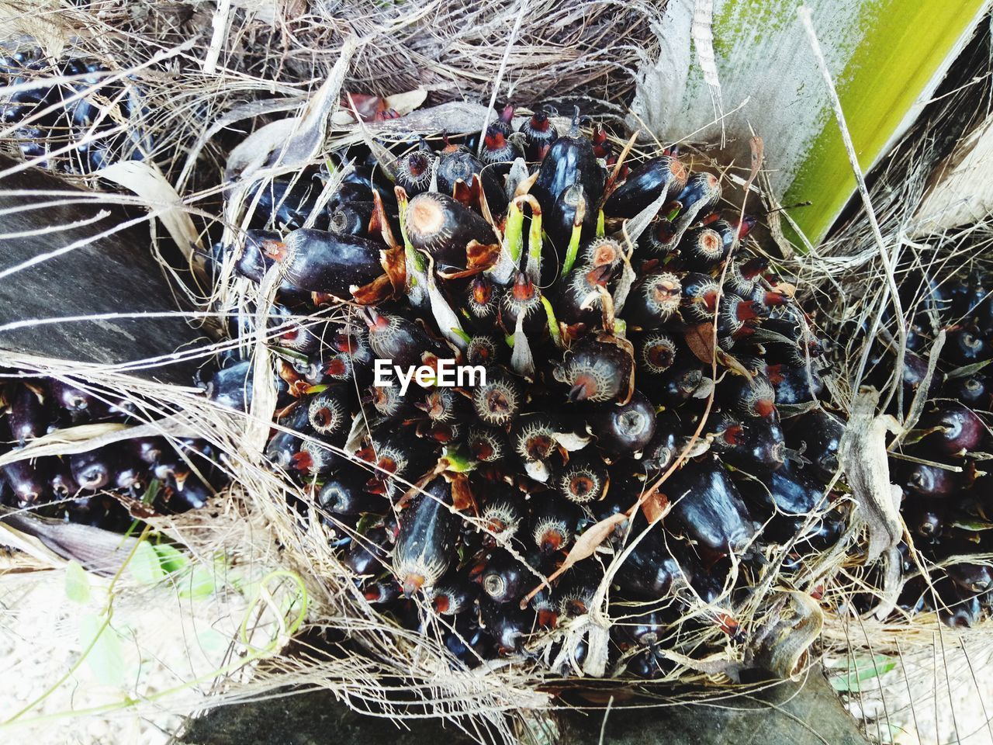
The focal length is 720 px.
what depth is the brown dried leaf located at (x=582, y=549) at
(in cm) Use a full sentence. The brown dried leaf located at (x=582, y=549) appears at a camera distance of 34.0 cm.
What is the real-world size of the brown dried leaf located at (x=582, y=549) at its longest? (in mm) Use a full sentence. Tip to tip, the brown dried leaf located at (x=582, y=549) measures about 65 mm.
